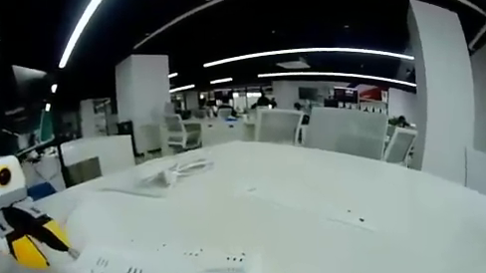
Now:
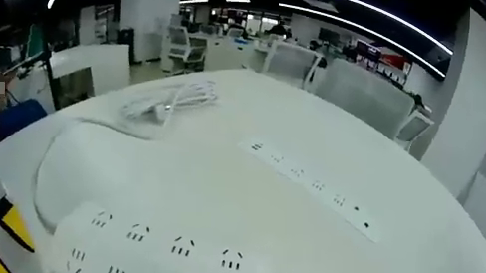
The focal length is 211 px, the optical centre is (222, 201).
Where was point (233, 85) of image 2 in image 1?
[238, 169]
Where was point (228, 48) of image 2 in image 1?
[220, 128]
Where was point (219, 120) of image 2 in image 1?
[235, 212]
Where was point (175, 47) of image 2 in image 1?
[173, 135]
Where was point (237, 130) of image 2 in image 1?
[255, 220]
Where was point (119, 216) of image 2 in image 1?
out of view
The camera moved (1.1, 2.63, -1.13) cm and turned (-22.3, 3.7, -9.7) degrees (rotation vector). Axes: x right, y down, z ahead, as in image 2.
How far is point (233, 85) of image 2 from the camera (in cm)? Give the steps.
Match in image 1: (238, 169)
Lens distortion: too large to triangulate
Estimated depth ≈ 51.2 cm
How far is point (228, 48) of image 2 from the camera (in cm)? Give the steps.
Match in image 1: (220, 128)
Lens distortion: too large to triangulate
Estimated depth ≈ 215.2 cm
